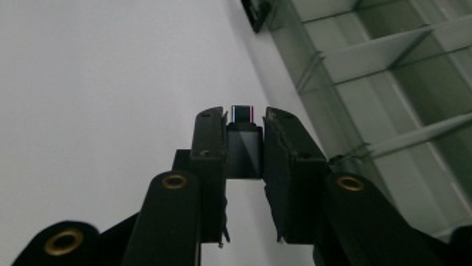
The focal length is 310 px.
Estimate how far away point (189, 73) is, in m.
0.192
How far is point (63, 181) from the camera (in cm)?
16.4
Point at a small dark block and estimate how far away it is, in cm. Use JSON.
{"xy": [242, 145], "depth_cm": 8.8}
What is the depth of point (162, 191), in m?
0.065
